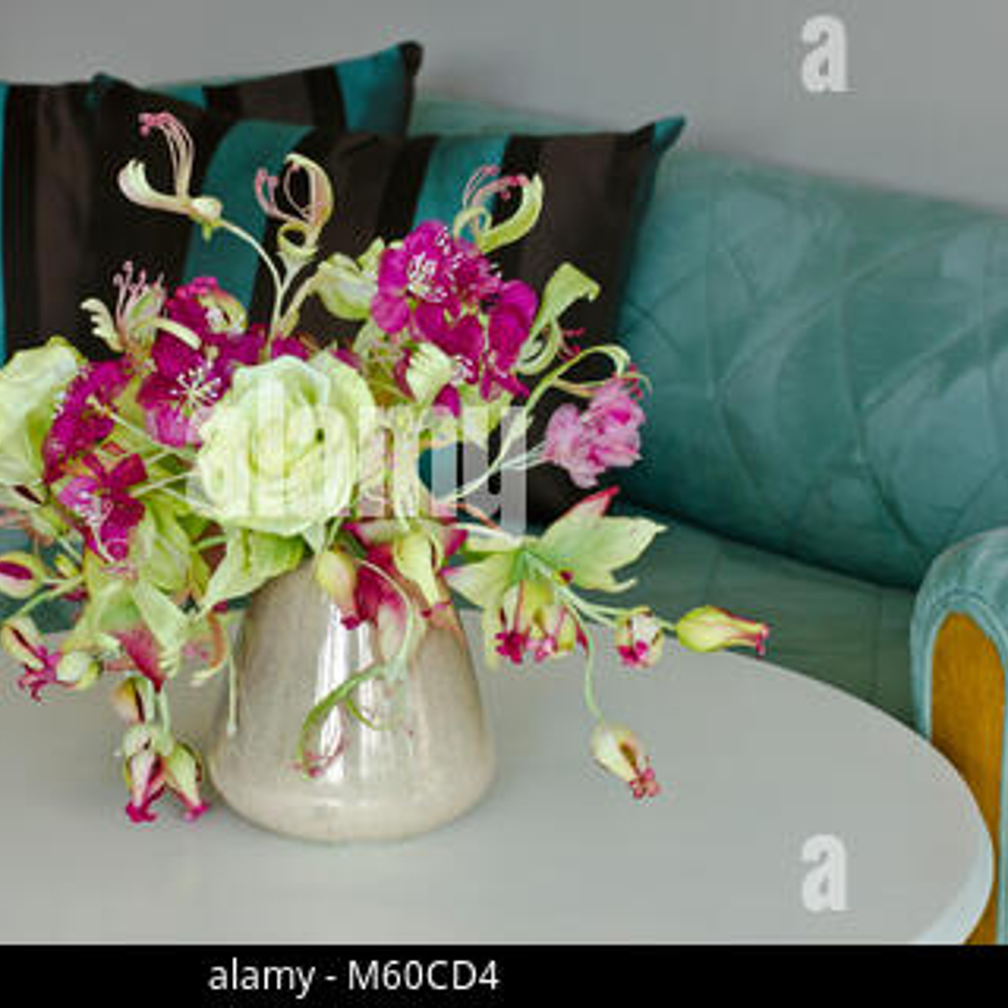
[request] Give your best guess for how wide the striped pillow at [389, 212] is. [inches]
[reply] around 17.4 inches
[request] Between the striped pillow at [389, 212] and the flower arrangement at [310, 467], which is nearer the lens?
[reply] the flower arrangement
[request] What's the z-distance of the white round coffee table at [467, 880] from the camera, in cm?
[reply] around 184.4 centimeters
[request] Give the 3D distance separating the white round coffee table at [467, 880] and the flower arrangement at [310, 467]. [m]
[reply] around 0.277 meters
